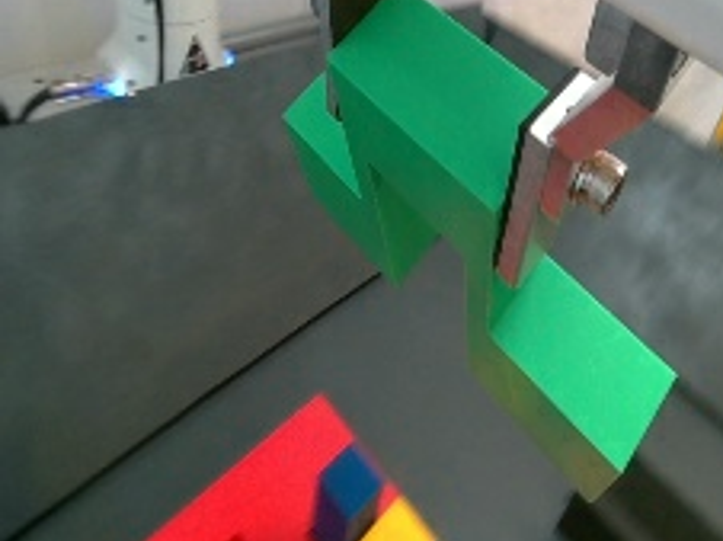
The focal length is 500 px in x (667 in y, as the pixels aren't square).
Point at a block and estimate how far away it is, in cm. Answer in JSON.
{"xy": [347, 491], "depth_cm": 29.9}
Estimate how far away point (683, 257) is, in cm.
58.6
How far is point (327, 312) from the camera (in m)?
0.541
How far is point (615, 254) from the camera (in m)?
0.615
